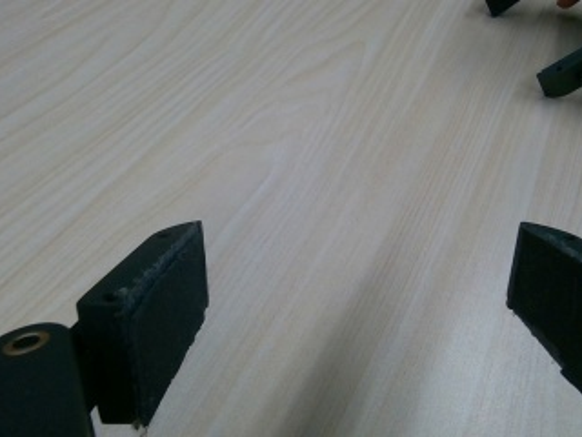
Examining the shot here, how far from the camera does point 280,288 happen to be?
0.168m

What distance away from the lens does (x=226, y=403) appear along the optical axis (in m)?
0.144

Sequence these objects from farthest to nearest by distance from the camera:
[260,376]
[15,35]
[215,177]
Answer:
[15,35] → [215,177] → [260,376]

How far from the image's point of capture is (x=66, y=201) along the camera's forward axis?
189mm

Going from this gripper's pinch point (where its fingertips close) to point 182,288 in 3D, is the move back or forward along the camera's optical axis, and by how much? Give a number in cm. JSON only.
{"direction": "back", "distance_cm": 2.9}

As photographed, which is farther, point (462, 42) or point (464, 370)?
point (462, 42)

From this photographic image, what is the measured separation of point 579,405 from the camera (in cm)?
14.3

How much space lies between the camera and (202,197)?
0.192 metres

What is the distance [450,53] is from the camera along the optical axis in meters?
0.260

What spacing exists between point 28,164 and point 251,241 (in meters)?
0.118

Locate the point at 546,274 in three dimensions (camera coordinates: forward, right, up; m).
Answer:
(0.080, 0.055, -0.012)

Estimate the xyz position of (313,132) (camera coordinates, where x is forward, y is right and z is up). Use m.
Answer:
(0.216, 0.013, 0.048)

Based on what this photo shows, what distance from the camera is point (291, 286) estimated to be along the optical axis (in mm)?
168

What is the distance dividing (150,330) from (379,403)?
0.346ft

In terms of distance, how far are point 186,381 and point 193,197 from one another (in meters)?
0.083

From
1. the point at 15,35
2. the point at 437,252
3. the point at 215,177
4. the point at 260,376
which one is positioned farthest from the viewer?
the point at 15,35

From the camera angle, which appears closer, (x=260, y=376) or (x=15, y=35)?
(x=260, y=376)

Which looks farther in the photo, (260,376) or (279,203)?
(279,203)

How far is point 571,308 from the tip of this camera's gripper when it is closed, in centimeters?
5.4

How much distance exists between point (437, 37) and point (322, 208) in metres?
0.172

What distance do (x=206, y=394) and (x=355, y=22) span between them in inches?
9.94

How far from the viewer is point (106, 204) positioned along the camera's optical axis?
18.9 centimetres

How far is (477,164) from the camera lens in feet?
0.680

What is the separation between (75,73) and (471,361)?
257mm

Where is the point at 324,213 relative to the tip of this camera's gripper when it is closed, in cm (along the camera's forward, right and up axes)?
(7.7, -0.3, 0.9)

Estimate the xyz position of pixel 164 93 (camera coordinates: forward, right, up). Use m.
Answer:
(0.230, -0.071, 0.071)

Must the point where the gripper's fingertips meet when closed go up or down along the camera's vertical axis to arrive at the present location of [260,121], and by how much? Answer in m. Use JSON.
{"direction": "up", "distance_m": 0.060}
